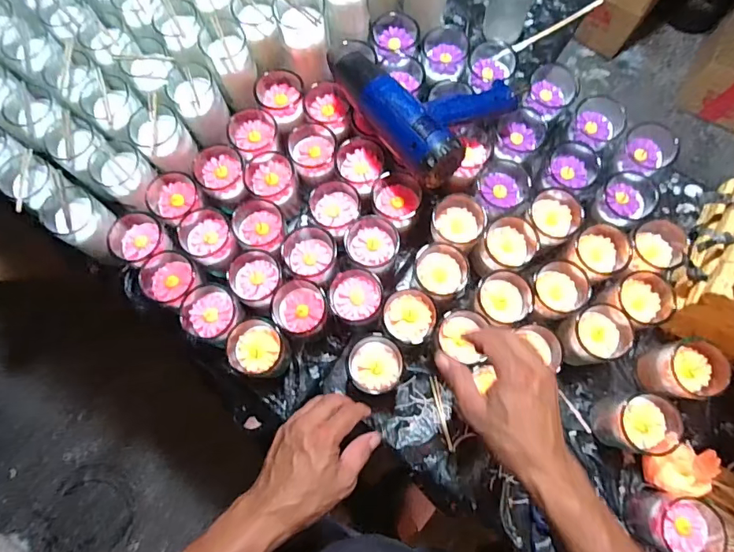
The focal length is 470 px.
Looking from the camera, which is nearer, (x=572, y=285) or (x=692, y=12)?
(x=572, y=285)

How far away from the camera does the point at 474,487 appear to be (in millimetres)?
622

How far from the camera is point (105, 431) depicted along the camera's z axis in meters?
1.311

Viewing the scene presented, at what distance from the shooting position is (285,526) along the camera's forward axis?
40.7 cm

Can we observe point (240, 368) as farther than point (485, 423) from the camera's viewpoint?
Yes

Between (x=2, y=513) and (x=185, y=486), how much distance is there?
470mm

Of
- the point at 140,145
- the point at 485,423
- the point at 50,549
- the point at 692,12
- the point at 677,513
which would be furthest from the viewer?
the point at 692,12

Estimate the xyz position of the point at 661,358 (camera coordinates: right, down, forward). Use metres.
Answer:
(0.372, 0.104, 0.600)

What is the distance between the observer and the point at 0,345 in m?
1.333

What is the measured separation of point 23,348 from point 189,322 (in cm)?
104.2

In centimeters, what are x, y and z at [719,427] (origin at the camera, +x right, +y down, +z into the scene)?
(48.2, 20.8, 65.0)

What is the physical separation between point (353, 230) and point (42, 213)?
0.397 metres

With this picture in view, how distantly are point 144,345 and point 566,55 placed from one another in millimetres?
1617

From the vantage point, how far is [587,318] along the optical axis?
60.5 centimetres

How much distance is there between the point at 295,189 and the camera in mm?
685

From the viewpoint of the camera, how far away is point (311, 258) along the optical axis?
0.640m

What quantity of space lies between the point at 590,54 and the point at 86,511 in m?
2.062

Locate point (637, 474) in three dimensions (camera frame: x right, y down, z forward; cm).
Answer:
(35.5, 26.0, 62.3)

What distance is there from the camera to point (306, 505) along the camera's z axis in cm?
41.4

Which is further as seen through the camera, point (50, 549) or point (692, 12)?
point (692, 12)

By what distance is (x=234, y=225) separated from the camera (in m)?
0.629

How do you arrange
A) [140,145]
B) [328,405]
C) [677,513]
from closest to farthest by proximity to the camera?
[328,405], [677,513], [140,145]

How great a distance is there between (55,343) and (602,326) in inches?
55.31
